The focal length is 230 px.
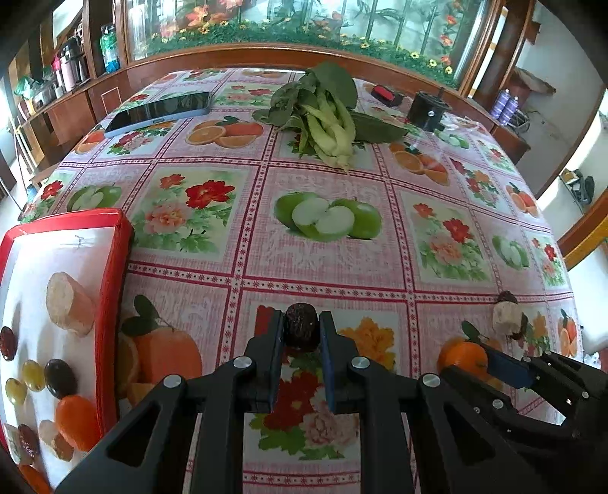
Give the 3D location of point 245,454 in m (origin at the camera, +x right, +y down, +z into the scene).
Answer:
(-0.031, 0.109, 0.093)

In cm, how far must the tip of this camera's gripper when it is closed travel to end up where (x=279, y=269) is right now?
3.8

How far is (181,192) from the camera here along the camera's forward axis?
0.588ft

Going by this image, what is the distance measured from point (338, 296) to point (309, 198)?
8.5 cm

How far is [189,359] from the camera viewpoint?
117mm

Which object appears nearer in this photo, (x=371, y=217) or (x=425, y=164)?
(x=371, y=217)

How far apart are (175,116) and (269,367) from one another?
319 mm

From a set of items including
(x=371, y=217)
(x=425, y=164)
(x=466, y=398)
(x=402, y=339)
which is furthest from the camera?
(x=425, y=164)

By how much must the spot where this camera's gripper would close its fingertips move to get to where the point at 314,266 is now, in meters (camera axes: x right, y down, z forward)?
(0.009, -0.029, 0.027)

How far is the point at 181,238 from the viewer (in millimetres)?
156

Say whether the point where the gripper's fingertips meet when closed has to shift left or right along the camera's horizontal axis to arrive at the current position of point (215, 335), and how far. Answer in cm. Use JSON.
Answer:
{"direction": "left", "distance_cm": 5.1}

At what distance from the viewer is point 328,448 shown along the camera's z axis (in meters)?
0.10

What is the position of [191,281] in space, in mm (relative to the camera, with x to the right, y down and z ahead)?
(-72, 16, 142)

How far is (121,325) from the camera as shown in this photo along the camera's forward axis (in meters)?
0.12

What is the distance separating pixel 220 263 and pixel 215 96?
300 mm

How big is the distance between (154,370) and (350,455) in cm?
12.6

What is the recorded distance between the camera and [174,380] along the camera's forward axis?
66 mm

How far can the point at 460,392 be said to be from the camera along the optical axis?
0.10 metres

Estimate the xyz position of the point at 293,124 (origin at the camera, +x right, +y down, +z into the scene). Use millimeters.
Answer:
(-8, -135, 212)

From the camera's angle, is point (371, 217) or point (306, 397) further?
point (371, 217)

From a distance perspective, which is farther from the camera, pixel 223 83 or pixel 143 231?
pixel 223 83

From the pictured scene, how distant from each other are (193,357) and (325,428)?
0.283 ft

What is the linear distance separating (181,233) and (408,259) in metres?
0.18

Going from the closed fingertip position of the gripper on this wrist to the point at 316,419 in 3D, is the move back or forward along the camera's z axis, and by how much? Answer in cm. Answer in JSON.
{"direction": "back", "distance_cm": 2.2}

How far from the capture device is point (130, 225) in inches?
5.43

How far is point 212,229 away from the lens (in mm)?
163

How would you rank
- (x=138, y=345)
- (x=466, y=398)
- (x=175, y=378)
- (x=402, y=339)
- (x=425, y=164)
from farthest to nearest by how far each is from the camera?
(x=425, y=164) > (x=402, y=339) > (x=138, y=345) > (x=466, y=398) > (x=175, y=378)
